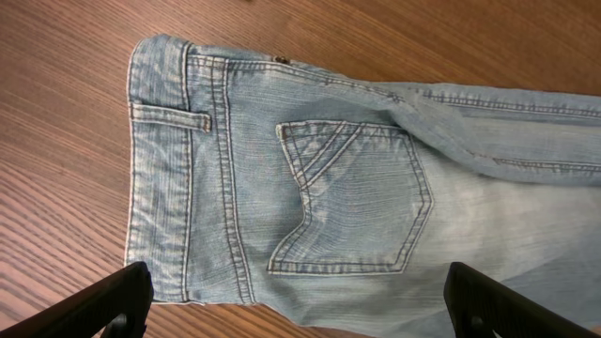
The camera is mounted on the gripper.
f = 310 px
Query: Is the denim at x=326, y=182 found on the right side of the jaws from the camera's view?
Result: Yes
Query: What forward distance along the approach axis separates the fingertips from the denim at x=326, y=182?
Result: 15.5 cm
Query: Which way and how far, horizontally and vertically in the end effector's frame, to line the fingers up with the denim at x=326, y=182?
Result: Right by 2.2 cm, then down by 5.1 cm
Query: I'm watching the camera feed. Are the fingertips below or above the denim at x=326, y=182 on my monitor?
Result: Below
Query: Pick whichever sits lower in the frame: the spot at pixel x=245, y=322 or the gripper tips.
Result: The spot at pixel x=245, y=322
